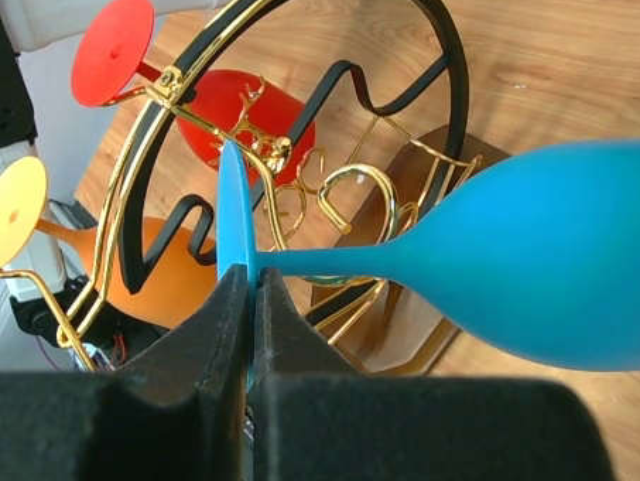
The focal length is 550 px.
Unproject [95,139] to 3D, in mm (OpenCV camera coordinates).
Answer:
(-374, -168, 881)

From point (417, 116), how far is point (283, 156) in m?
0.24

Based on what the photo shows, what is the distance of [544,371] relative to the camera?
401mm

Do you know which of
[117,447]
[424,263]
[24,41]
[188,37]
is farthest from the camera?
[188,37]

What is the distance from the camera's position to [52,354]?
2.490 feet

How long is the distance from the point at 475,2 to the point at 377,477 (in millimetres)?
545

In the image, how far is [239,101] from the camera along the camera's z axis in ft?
1.22

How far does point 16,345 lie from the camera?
824mm

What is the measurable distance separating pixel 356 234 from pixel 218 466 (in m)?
0.44

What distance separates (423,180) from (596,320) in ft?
1.04

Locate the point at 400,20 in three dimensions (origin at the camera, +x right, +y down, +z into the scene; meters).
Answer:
(0.081, -0.222, 0.550)

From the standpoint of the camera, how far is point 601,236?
0.517 feet

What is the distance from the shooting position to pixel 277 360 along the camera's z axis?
0.08 meters

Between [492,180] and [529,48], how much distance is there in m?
0.34

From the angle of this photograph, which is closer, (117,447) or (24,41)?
(117,447)

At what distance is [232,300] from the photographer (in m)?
0.11

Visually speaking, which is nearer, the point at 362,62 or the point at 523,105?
the point at 523,105

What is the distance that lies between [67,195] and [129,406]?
3.133 feet

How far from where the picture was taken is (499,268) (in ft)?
0.54

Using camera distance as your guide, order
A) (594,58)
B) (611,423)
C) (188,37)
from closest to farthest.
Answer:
(611,423) < (594,58) < (188,37)

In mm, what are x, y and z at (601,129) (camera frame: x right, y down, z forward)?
(207, -83, 416)

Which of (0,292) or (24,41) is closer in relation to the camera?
(24,41)

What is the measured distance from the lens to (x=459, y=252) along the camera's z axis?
0.17 m
